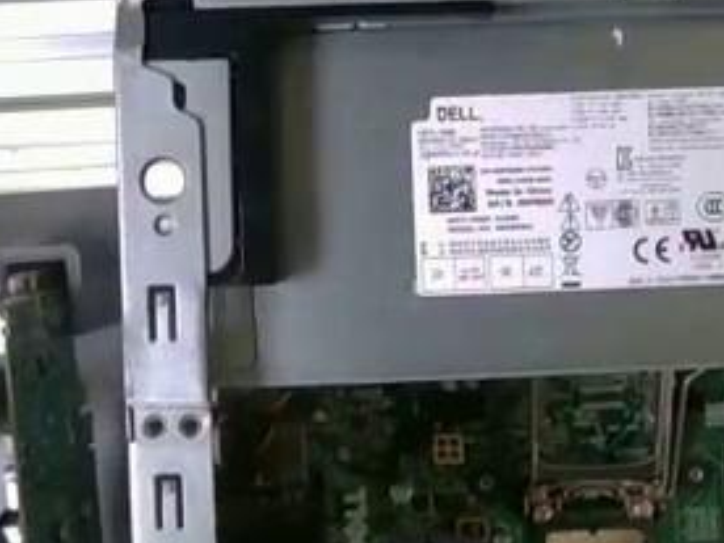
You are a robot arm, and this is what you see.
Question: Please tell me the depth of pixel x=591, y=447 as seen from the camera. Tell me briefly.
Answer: By my estimate, pixel x=591, y=447 is 36.9 cm from the camera.

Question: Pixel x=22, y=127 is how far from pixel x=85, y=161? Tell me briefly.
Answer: The Euclidean distance from pixel x=85, y=161 to pixel x=22, y=127 measures 2.6 cm.

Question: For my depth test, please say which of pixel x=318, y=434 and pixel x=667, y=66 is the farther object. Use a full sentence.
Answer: When pixel x=318, y=434 and pixel x=667, y=66 are compared by camera distance, the farther is pixel x=318, y=434.

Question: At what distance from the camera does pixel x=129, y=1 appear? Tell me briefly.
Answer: By my estimate, pixel x=129, y=1 is 21.0 cm from the camera.

